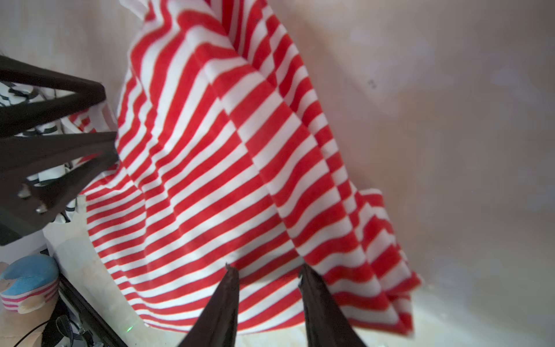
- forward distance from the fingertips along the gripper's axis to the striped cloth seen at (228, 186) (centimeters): 3
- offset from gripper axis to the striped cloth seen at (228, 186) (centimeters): 2 to the left, 3 up
